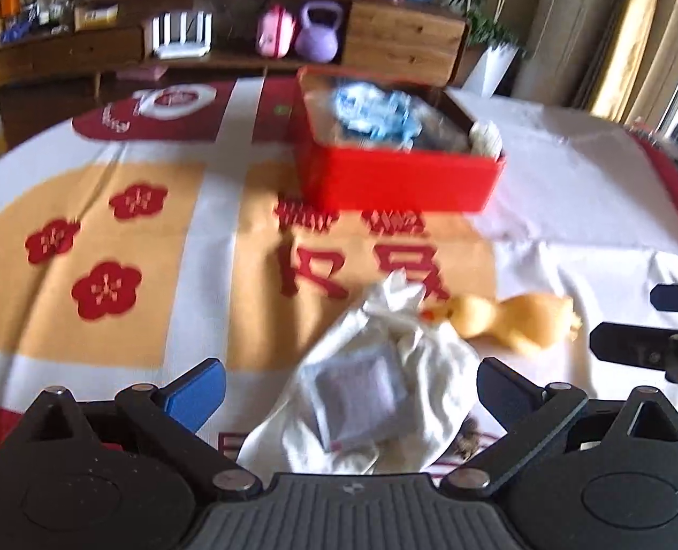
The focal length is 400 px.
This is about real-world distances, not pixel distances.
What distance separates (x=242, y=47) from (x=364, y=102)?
1490mm

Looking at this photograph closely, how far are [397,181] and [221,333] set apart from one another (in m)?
0.185

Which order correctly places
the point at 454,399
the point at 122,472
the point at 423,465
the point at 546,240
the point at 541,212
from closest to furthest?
1. the point at 122,472
2. the point at 423,465
3. the point at 454,399
4. the point at 546,240
5. the point at 541,212

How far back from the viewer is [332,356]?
0.744 feet

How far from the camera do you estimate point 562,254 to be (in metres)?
0.337

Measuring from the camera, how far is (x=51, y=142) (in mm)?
358

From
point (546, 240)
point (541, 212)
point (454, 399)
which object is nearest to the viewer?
point (454, 399)

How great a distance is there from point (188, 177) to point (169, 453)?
319mm

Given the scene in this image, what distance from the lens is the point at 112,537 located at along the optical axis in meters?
0.040

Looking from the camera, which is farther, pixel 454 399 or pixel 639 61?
pixel 639 61

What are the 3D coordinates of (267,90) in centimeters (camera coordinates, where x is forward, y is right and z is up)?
(49.4, -9.8, 24.8)

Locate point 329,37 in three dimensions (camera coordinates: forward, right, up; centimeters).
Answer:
(141.7, -4.3, 96.0)

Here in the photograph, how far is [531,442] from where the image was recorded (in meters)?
0.066

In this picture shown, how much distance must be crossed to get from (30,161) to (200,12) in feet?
4.826

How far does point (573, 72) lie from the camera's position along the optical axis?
1.457 metres

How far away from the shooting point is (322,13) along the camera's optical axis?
137.6cm

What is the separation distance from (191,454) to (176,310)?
19.3 cm

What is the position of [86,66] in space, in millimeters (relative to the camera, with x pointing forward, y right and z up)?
(1286, -1089, 879)

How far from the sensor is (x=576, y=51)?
1376 millimetres

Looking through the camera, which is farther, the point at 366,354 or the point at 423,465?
the point at 366,354

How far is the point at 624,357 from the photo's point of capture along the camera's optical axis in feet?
0.466

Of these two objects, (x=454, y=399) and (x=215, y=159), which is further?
(x=215, y=159)

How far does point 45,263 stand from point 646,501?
1.134ft
